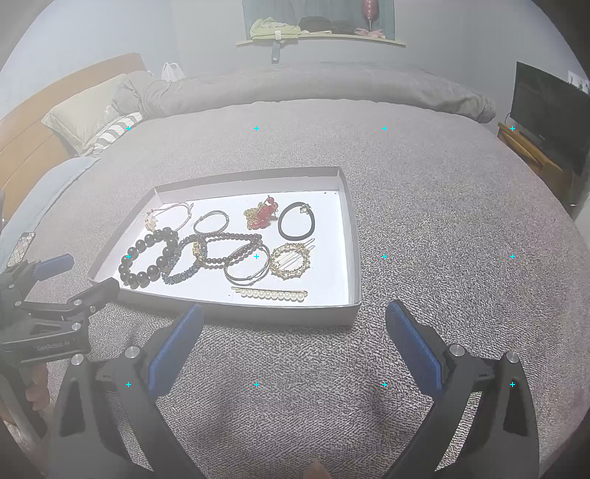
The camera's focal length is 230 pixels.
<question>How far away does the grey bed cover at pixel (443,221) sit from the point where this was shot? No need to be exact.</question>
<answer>around 0.23 m</answer>
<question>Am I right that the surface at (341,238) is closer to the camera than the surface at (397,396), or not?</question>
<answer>no</answer>
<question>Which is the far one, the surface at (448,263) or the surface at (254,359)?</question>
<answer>the surface at (448,263)</answer>
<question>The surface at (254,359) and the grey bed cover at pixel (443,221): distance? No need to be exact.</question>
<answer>around 0.25 m</answer>
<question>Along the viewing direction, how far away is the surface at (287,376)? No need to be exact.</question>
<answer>around 0.15 m</answer>
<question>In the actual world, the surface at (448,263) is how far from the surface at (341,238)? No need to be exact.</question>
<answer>around 0.12 m</answer>
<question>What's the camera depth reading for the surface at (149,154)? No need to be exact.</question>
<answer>around 0.52 m</answer>
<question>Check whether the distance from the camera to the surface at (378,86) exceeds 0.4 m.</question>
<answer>yes</answer>
